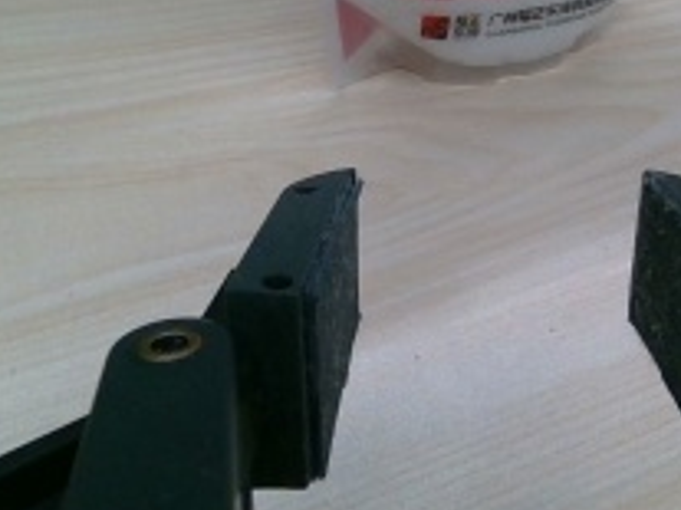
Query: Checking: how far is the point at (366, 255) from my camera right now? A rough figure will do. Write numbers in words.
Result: Nineteen centimetres.
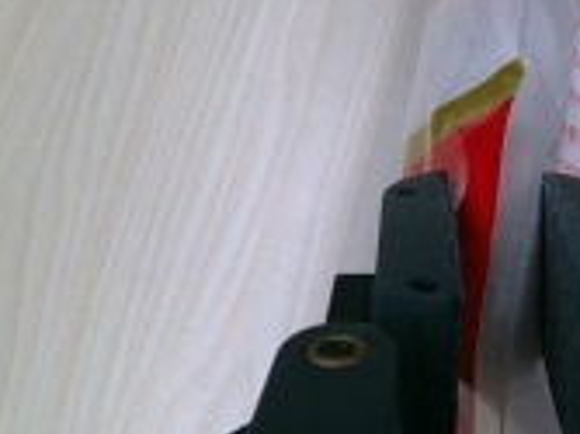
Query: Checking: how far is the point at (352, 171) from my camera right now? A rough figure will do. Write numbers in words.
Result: Thirty-four centimetres.
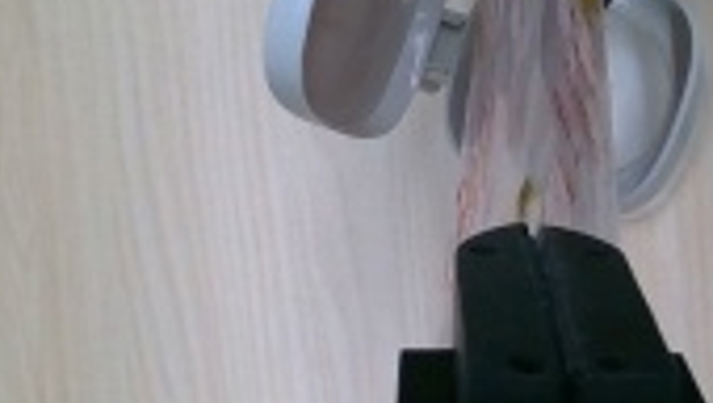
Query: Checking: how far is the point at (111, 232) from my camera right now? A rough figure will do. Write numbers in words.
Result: Forty-seven centimetres.
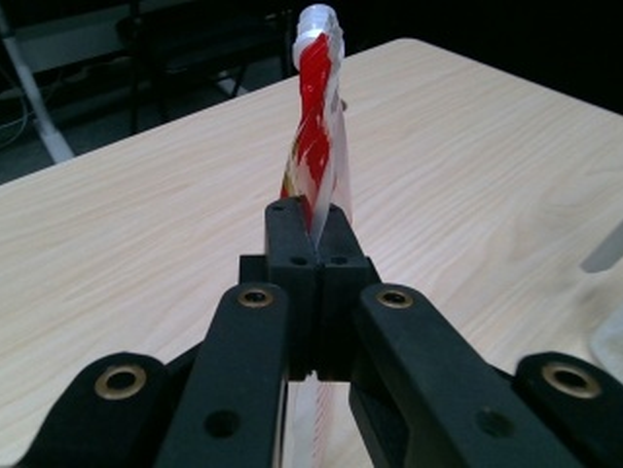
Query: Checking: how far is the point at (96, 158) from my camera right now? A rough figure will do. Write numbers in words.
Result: Forty-two centimetres.
